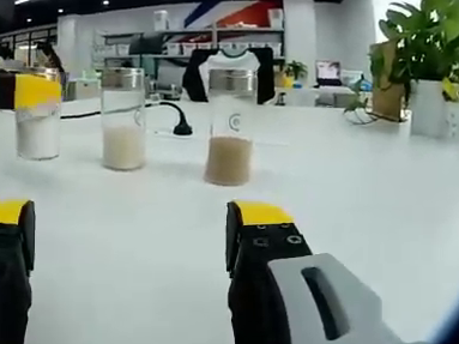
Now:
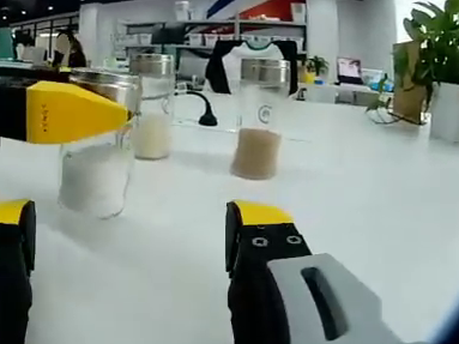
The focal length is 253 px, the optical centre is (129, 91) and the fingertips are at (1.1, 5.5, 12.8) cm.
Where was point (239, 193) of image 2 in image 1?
[217, 198]
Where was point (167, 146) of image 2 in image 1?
[140, 157]
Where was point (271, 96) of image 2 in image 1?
[241, 104]
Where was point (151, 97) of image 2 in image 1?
[123, 109]
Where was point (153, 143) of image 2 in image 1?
[128, 154]
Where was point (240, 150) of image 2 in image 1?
[211, 158]
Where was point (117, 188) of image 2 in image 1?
[97, 198]
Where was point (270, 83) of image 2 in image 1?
[237, 92]
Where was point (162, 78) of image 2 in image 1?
[133, 91]
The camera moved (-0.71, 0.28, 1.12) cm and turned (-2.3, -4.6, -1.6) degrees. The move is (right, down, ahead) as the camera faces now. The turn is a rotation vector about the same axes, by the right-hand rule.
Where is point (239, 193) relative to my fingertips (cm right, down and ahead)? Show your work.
Match in image 1: (217, 198)
Lens distortion: too large to triangulate
Estimated depth ~ 20.3 cm
Right of the camera ~ 10.0 cm
Down from the camera ~ 9.4 cm
From the fingertips = (right, down, depth) - fingertips = (10.0, 9.4, 20.3) - (1.1, 5.5, 12.8) = (8.9, 3.9, 7.5) cm
Between the fingers? no
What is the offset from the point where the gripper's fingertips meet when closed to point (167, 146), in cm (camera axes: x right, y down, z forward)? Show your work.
Match in image 1: (140, 157)
Lens distortion: small
With the camera's turn undone = (140, 157) rotated by (2.3, 4.6, 1.6) degrees = (159, 147)
Parallax in x = 159 - 167 = -8 px, too small to triangulate
Estimated depth ~ 29.5 cm
Right of the camera ~ 4.5 cm
Down from the camera ~ 6.7 cm
From the fingertips = (right, down, depth) - fingertips = (4.5, 6.7, 29.5) - (1.1, 5.5, 12.8) = (3.4, 1.2, 16.7) cm
Between the fingers? no
